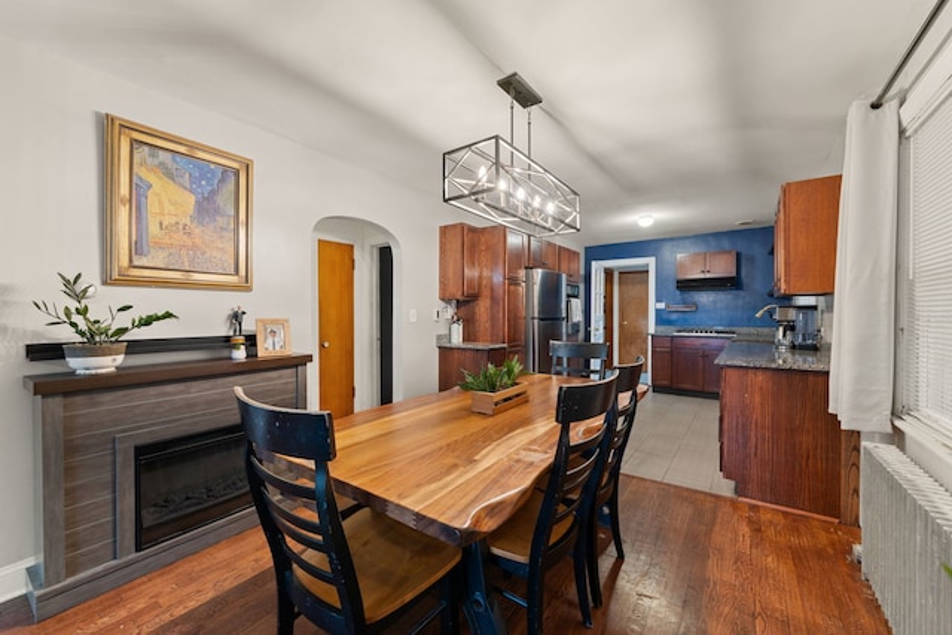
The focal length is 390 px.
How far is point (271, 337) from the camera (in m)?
2.56
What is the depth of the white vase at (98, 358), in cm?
176.2
